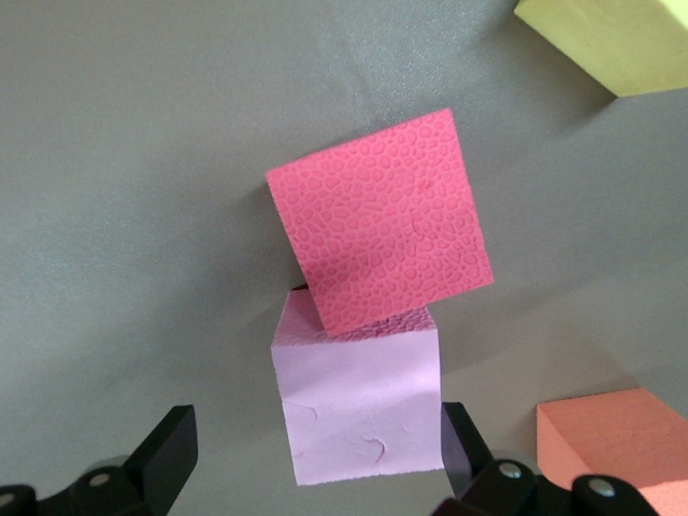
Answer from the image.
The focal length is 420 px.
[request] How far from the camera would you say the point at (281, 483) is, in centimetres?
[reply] About 23.5 cm.
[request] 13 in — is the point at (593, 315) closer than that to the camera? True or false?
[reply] True.
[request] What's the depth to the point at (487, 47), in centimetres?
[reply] About 17.6 cm.
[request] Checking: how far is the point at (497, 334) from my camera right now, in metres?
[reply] About 0.213 m.
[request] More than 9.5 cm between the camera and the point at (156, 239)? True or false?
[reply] True.
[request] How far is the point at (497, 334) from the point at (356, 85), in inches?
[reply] About 5.5 in.
